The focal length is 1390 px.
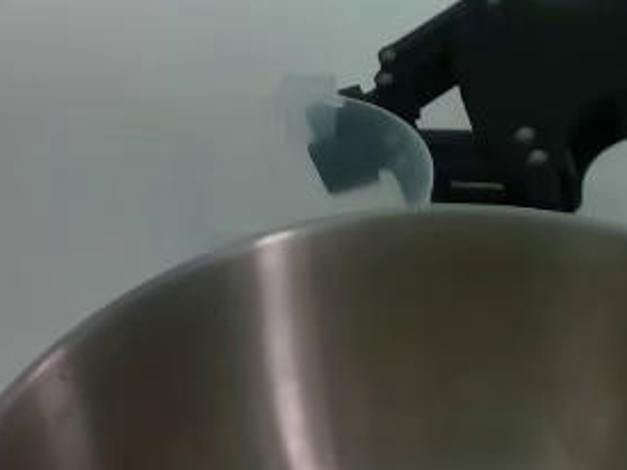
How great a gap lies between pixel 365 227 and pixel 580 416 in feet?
0.255

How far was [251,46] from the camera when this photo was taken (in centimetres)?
55.8

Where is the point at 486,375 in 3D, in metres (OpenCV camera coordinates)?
(0.047, 0.038, 0.373)

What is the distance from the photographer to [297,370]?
1.183 ft

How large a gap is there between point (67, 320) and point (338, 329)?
118 mm

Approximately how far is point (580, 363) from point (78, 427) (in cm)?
13.3

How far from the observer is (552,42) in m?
0.389

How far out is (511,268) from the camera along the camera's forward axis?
1.197ft

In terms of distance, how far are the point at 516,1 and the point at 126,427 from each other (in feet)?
0.540

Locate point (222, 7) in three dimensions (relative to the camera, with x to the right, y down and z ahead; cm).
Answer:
(-3.8, -9.5, 57.9)

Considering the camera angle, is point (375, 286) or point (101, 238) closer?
point (375, 286)

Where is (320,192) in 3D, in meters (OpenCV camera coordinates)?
(0.002, -0.015, 0.488)

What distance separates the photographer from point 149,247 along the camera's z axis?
0.470 meters

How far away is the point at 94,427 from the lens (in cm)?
32.6

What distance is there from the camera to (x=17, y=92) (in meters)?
0.539

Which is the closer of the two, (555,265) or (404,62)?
(555,265)

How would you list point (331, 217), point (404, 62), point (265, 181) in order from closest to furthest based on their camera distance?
point (331, 217) → point (404, 62) → point (265, 181)

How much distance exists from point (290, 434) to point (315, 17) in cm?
25.4

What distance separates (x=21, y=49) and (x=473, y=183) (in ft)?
0.759

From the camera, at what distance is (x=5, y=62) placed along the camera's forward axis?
0.554m

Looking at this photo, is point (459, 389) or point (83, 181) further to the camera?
point (83, 181)

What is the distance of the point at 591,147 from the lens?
401 mm

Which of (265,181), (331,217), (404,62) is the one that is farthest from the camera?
(265,181)
